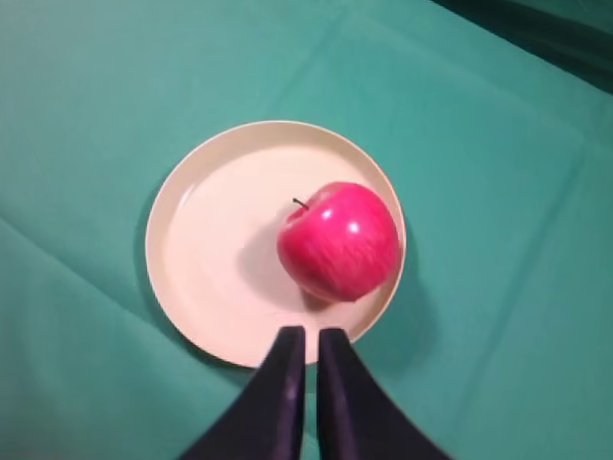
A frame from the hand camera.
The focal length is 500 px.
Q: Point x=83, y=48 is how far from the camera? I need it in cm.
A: Somewhere near 42.2 centimetres.
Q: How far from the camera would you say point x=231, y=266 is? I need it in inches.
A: It's about 14.5 inches away.
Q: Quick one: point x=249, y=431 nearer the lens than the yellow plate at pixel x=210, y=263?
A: Yes
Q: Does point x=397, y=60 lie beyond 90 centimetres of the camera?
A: No
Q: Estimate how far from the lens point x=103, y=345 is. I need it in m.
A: Point x=103, y=345 sits about 0.354 metres away.
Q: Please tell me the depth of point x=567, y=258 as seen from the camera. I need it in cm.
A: I'd say 37.4 centimetres.
